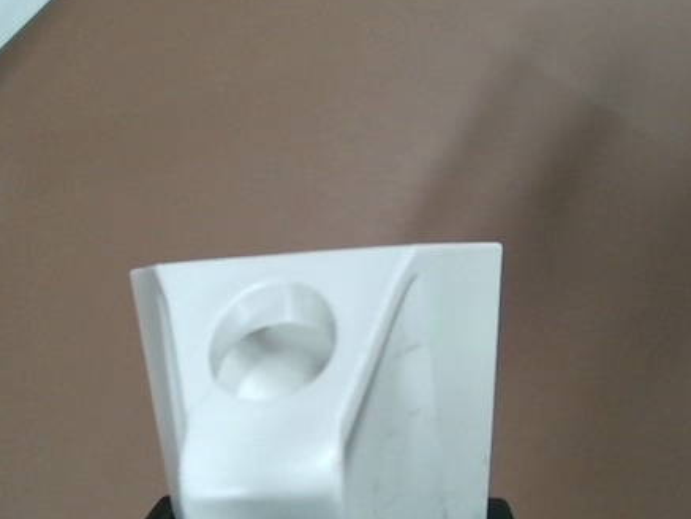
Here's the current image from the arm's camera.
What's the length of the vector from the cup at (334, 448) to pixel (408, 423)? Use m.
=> 0.027 meters
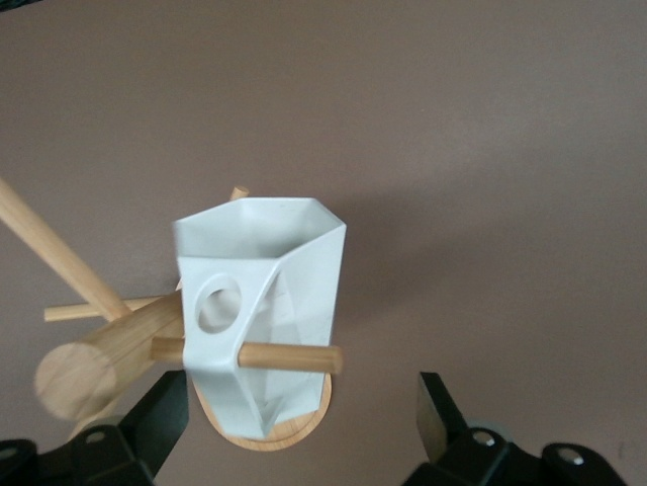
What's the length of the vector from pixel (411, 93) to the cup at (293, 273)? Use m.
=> 0.339 meters
